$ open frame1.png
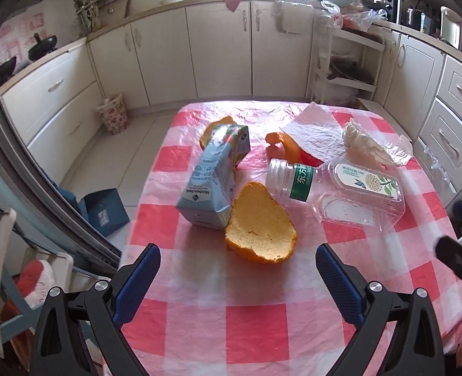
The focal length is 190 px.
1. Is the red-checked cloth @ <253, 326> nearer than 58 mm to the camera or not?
No.
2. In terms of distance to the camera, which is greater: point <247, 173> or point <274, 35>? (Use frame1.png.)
Point <274, 35>.
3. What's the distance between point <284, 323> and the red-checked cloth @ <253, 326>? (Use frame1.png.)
27 mm.
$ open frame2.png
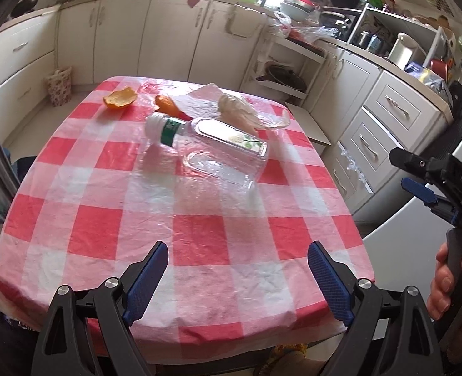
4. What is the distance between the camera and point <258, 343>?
140 mm.
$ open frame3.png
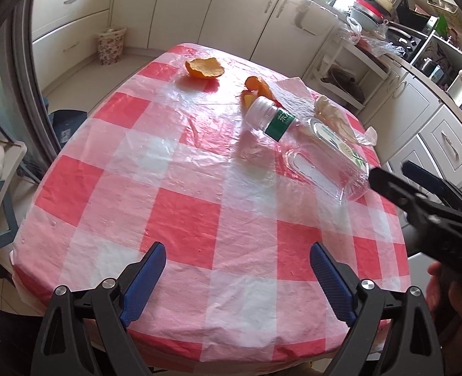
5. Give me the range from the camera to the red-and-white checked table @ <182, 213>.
147 mm.
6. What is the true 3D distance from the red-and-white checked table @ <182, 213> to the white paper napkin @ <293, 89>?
330 mm.
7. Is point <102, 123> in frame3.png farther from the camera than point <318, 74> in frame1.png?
No.
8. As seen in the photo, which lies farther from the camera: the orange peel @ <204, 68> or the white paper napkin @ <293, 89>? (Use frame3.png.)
The white paper napkin.
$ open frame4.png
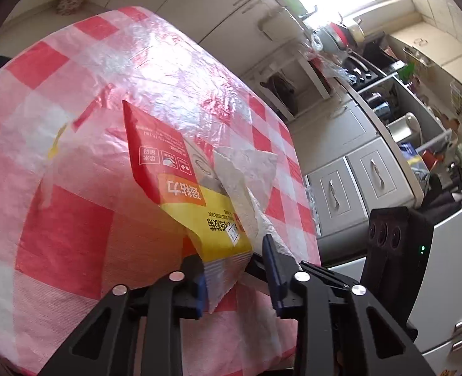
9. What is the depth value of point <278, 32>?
772 mm.
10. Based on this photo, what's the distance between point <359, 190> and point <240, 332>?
773 mm.
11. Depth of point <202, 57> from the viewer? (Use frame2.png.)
1021 mm.
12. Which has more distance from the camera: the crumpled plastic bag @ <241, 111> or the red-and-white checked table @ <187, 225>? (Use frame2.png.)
The crumpled plastic bag.
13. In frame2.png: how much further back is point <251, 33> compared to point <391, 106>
341 mm.
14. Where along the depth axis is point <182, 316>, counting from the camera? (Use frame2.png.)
127 mm.
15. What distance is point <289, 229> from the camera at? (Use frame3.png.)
172 mm.
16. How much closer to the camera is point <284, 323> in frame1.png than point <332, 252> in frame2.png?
79 mm.
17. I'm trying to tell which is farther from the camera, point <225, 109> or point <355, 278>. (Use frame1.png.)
Point <225, 109>.
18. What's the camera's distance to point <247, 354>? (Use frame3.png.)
99 mm.
